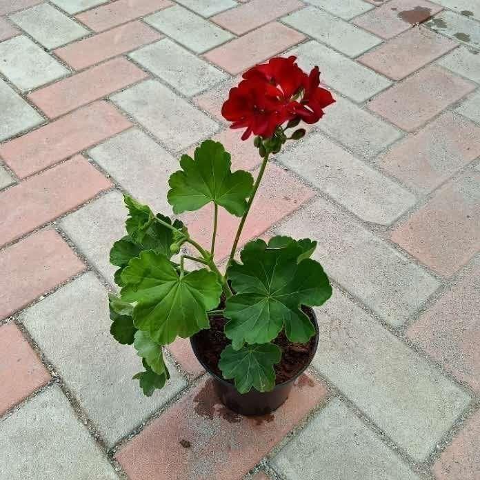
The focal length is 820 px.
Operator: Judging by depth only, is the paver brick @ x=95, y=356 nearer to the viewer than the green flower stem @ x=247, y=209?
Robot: no
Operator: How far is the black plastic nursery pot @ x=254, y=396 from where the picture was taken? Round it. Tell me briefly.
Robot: Estimated at 80 cm.
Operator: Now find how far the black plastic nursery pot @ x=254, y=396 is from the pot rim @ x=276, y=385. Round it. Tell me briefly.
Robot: I get 4 cm.
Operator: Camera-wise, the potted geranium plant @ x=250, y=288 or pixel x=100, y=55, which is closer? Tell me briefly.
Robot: The potted geranium plant @ x=250, y=288, I think.
